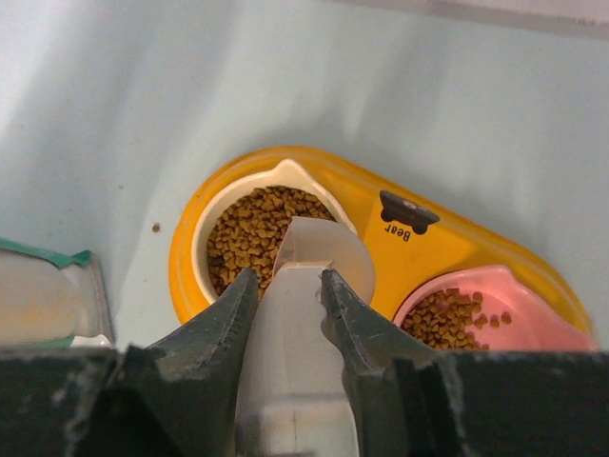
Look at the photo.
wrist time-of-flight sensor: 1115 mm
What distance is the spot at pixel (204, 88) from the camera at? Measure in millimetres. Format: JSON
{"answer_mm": 420}
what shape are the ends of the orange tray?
the ends of the tray are rounded.
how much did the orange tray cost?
i can't tell the price of the tray from a photo.
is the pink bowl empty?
no, it isn't
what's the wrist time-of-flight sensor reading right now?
1115 mm
